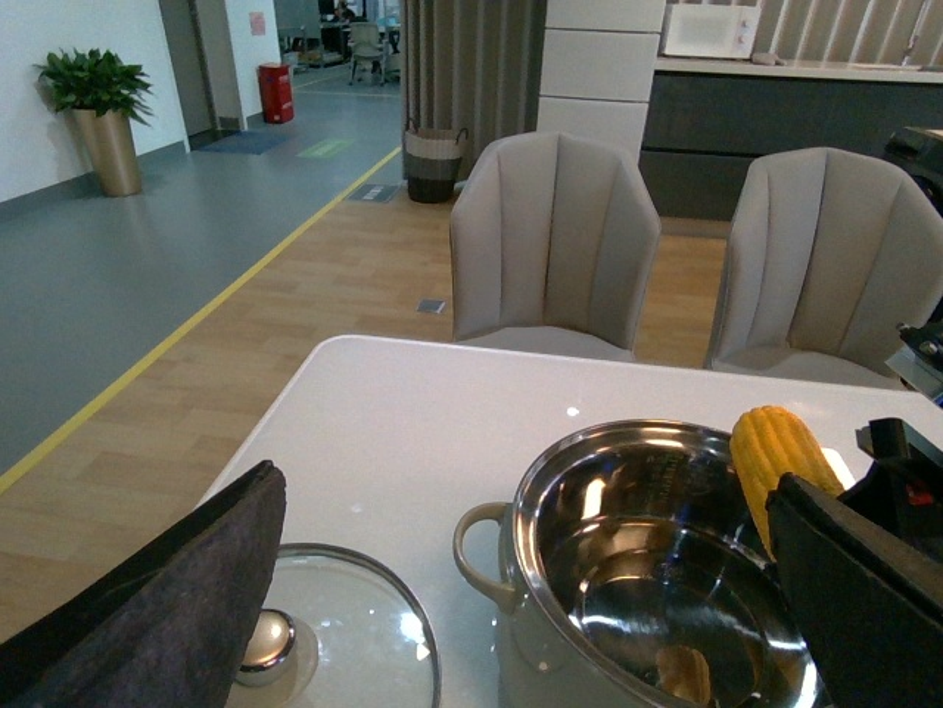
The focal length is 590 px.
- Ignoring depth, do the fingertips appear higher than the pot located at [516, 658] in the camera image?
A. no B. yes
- B
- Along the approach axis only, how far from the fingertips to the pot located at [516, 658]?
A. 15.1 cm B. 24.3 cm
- A
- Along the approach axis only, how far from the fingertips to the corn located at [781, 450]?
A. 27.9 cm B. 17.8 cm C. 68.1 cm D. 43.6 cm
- B
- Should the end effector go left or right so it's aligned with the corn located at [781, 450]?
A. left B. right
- B
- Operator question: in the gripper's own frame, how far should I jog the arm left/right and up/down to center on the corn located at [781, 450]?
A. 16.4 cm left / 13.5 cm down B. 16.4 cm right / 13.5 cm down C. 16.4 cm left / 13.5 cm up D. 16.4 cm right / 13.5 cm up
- B
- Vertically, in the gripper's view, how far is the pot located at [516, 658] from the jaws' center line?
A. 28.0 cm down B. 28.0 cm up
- A
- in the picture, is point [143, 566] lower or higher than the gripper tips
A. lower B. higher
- A
